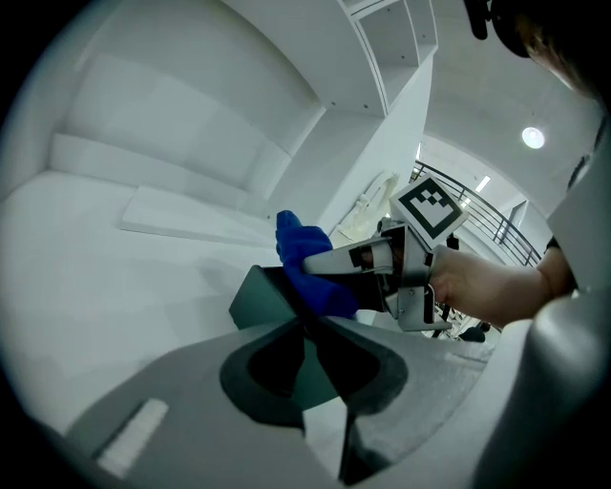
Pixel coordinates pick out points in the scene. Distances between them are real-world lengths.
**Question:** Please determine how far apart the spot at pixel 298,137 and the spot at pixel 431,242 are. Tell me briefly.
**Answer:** They're about 550 millimeters apart.

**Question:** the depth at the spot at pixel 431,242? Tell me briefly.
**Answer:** Its depth is about 103 millimeters.

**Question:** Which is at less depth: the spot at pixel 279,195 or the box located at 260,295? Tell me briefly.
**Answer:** The closer one is the box located at 260,295.

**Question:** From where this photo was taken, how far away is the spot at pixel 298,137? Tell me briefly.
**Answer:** Approximately 456 millimeters.

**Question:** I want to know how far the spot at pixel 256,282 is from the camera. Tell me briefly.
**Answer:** Looks like 136 millimeters.

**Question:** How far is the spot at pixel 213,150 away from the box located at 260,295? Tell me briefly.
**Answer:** Just about 427 millimeters.

